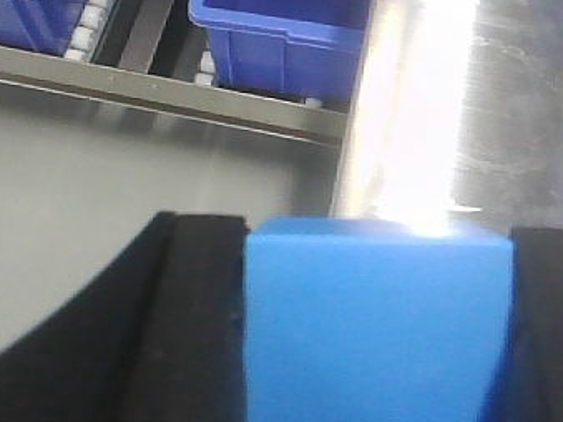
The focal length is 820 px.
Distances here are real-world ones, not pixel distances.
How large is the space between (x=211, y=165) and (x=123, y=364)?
1065 millimetres

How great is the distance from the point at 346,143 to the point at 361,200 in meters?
0.027

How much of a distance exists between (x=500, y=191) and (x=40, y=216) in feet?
2.851

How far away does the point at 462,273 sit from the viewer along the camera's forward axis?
0.104 metres

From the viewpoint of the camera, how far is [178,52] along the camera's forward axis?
1.013 meters

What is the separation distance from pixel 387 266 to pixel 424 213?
0.215 metres

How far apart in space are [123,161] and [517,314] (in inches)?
42.16

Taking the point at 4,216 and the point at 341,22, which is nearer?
the point at 341,22

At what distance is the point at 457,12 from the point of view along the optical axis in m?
0.367

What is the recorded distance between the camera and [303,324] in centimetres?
10.6

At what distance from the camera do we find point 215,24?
83.7 centimetres

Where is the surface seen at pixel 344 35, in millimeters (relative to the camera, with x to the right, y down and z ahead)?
(63, -178, 824)

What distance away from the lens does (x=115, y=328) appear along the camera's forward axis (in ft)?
0.298

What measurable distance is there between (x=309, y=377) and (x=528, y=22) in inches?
11.89

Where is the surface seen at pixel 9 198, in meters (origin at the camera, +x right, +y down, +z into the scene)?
(-0.348, -0.019, 1.108)

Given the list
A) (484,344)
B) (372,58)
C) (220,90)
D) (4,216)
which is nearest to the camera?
(484,344)

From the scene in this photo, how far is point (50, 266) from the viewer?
1067 millimetres

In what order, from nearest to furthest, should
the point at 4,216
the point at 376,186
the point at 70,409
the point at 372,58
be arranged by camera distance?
the point at 70,409
the point at 376,186
the point at 372,58
the point at 4,216

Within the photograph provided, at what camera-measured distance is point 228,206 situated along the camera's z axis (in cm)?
111.8

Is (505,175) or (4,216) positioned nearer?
(505,175)

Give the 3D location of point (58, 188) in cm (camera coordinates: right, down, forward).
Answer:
(-28.9, -3.2, 111.8)

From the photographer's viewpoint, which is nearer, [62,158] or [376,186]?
[376,186]

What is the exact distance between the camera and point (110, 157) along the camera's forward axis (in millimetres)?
1144
